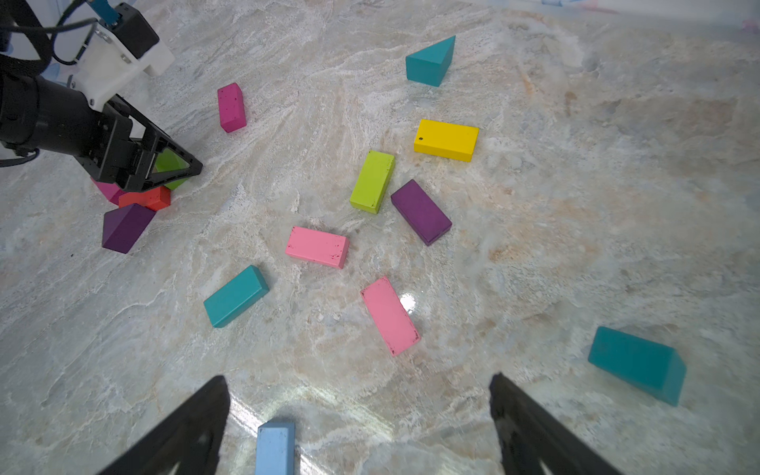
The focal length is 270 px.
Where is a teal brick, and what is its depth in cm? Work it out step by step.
Position in the image: (642, 361)
Endpoints: (630, 383), (649, 340)
Span in pixels = sqrt((649 - 630)**2 + (383 - 340)**2) = 47 px
Physical span ~ 3.2 cm
Depth = focal length * physical span / span in pixels = 270 * 3.2 / 47 = 18.4 cm
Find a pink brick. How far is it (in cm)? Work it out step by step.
Position in the image: (399, 333)
Endpoints: (375, 324), (404, 308)
Span in pixels = sqrt((404 - 375)**2 + (324 - 308)**2) = 33 px
Physical span ~ 2.8 cm
Depth = focal length * physical span / span in pixels = 270 * 2.8 / 33 = 22.9 cm
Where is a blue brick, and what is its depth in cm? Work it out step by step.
Position in the image: (275, 444)
Endpoints: (256, 448), (294, 449)
Span in pixels = sqrt((294 - 256)**2 + (449 - 448)**2) = 38 px
Physical span ~ 3.1 cm
Depth = focal length * physical span / span in pixels = 270 * 3.1 / 38 = 22.0 cm
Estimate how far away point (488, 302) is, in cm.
23.8
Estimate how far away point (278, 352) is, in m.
0.258
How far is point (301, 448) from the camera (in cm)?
23.0
